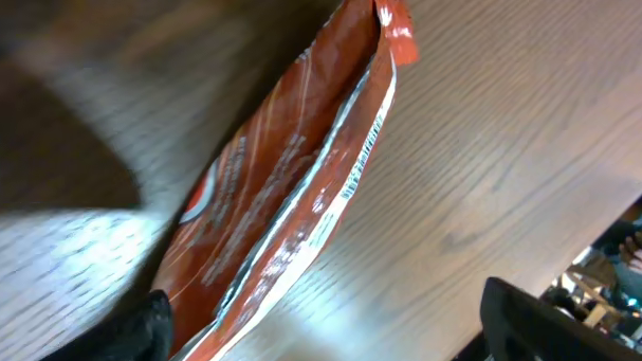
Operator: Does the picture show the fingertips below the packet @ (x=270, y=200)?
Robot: Yes.
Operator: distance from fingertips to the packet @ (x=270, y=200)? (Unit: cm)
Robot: I'd put it at 3.8 cm.
